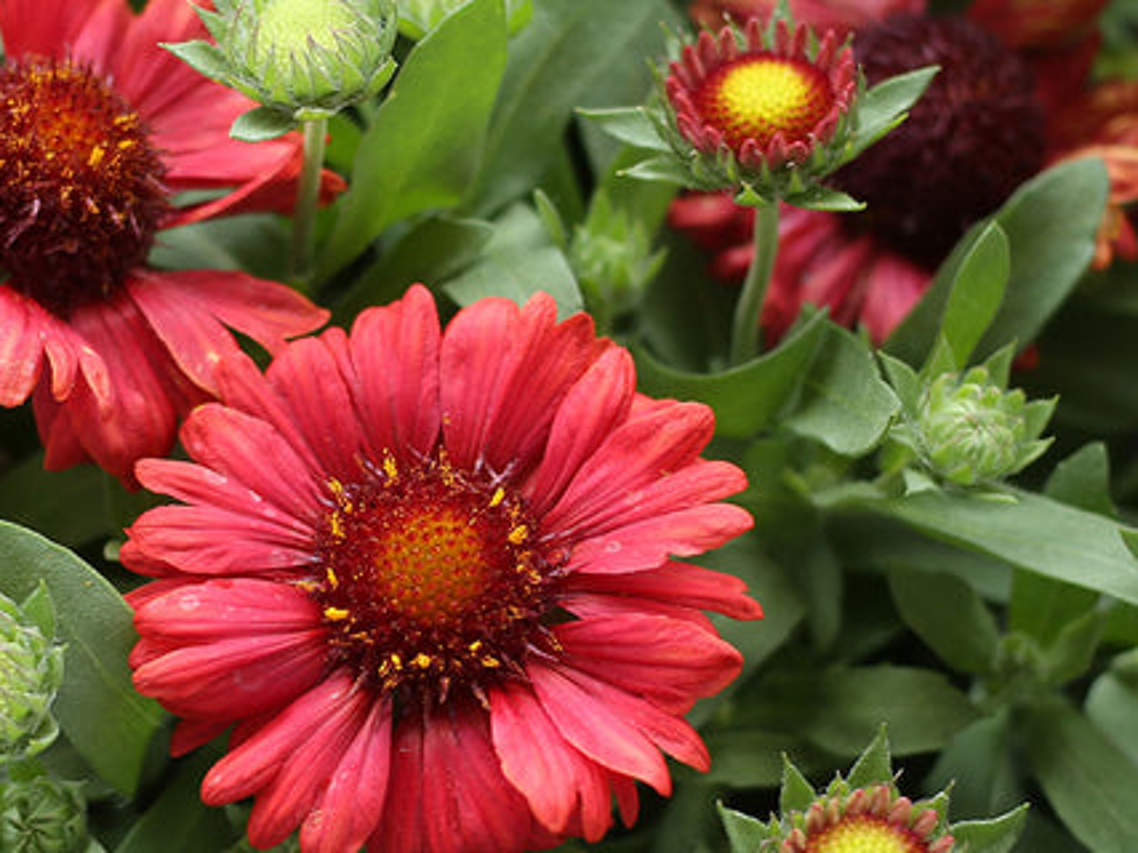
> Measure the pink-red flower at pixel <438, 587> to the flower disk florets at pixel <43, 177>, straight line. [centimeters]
approximately 7.2 cm
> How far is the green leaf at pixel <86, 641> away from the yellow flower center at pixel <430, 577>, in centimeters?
approximately 4.2 cm
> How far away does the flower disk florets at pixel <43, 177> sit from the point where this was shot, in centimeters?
approximately 29.4 cm
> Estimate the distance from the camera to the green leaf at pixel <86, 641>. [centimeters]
approximately 28.3 cm
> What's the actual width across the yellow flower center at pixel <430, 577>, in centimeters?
approximately 3.1 cm
